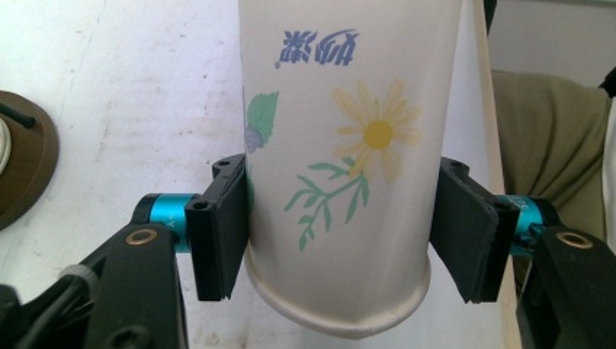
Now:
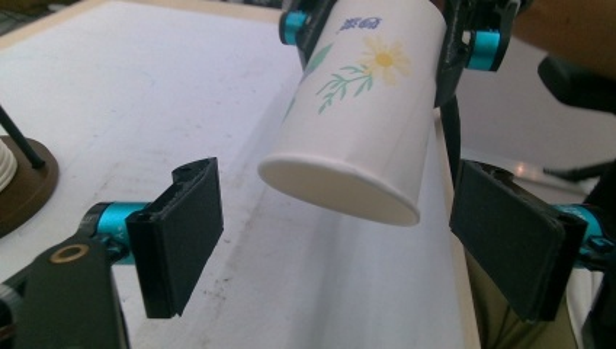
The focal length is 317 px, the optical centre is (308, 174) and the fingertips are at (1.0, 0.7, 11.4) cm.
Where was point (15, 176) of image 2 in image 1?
[13, 142]
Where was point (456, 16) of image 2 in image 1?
out of view
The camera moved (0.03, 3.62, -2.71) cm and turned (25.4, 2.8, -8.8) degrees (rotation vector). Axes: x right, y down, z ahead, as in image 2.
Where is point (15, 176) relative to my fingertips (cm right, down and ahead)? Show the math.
In image 1: (13, 142)
Lens distortion: small
Corrected for the turn = (13, 142) rotated by (-25.4, -2.8, 8.8) degrees = (-27, 237)
Parallax in y = 237 - 176 = 61 px
Pixels from centre = 237 - 174 = 63 px
Depth = (focal length · move down - pixels from centre · move ahead) / parallax = (317 · 3.62 - 63 · (-2.71)) / 61 = (1147.54 - (-170.73)) / 61 = 1318.27 / 61 = 21.6 cm
Right of the camera ≈ -20.2 cm
Down from the camera ≈ 0.1 cm
Offset = (right, down, depth) - fingertips = (-20.2, 0.1, 21.6) - (1.0, 0.7, 11.4) = (-21.2, -0.6, 10.2) cm
Between the fingers? no
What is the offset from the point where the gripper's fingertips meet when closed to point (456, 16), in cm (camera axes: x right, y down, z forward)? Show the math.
In image 1: out of view, so can't triangulate
Estimated depth ≈ 12.4 cm
Right of the camera ≈ 5.9 cm
Down from the camera ≈ -6.3 cm
Offset = (right, down, depth) - fingertips = (5.9, -6.3, 12.4) - (1.0, 0.7, 11.4) = (4.9, -7.0, 1.0) cm
Between the fingers? no
